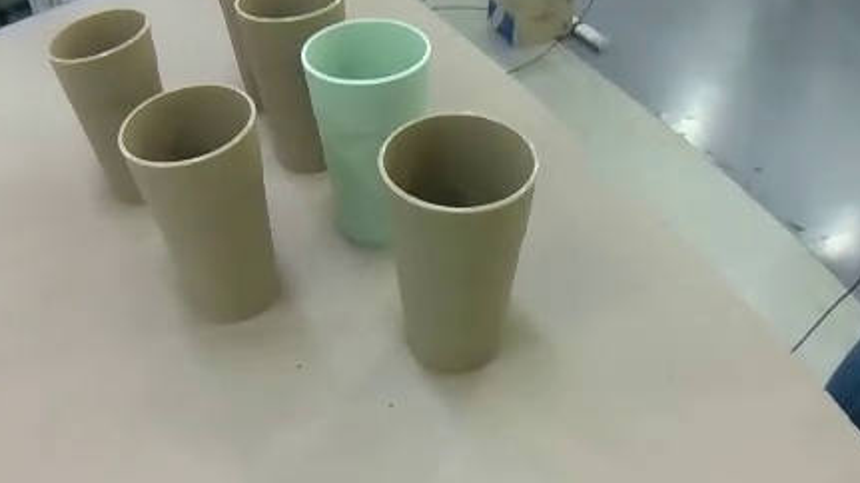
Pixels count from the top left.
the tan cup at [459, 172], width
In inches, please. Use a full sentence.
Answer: Width-wise, the tan cup at [459, 172] comes in at 2.9 in.
